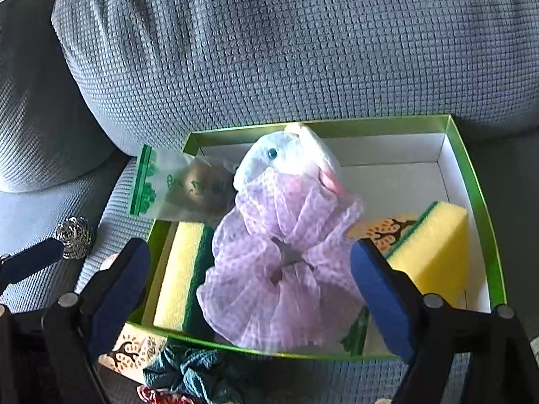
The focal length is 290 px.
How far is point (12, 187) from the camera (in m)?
0.441
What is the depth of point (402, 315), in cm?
6.6
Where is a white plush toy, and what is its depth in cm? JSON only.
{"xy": [288, 150], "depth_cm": 23.3}
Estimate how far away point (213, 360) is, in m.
0.175
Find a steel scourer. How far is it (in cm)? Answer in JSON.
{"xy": [76, 231], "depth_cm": 32.2}
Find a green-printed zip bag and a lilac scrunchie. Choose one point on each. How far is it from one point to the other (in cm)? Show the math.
Green-printed zip bag: pixel (181, 187), depth ≈ 24.4 cm
Lilac scrunchie: pixel (283, 275), depth ≈ 16.7 cm
Difference in the image plane ≈ 9.5 cm
Depth difference = 24.4 - 16.7 = 7.7 cm
Distance = √(difference in the image plane² + depth difference²) = √(9.5² + 7.7²) = 12.2 cm
